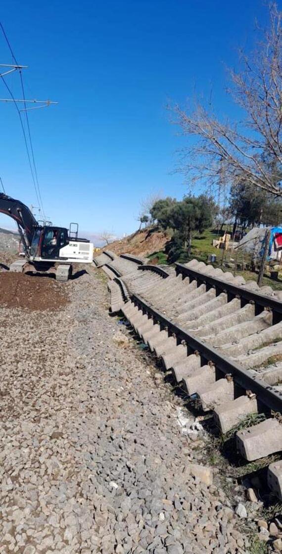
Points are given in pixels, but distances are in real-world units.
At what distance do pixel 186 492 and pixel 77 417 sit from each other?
1.83 m

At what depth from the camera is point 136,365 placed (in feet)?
22.1

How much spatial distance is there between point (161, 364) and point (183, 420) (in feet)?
6.74

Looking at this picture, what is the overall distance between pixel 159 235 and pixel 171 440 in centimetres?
3417

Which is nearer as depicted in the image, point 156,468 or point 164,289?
point 156,468

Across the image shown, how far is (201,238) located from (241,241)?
43.7 feet

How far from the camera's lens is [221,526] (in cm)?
291

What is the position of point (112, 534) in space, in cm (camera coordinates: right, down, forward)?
(-23, 208, 287)

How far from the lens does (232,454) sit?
388 cm

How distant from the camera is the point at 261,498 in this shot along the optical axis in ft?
10.6

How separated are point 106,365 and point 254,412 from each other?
10.4 ft

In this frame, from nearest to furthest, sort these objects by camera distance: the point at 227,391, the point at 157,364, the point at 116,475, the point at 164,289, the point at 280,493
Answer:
the point at 280,493 < the point at 116,475 < the point at 227,391 < the point at 157,364 < the point at 164,289

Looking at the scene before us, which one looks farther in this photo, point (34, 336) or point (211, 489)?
point (34, 336)

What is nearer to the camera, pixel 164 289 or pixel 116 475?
pixel 116 475

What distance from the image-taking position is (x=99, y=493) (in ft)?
10.7

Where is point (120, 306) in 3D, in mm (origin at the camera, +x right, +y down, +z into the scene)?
(-663, 943, 11469)

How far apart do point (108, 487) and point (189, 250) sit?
728 inches

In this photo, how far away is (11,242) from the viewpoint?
53.8 metres

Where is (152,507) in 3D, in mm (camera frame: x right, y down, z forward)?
(97, 1998, 3090)

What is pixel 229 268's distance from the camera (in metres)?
15.6

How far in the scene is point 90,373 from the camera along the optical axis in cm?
614

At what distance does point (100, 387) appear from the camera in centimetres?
554

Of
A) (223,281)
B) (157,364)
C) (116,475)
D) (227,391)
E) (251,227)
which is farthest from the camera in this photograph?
(251,227)
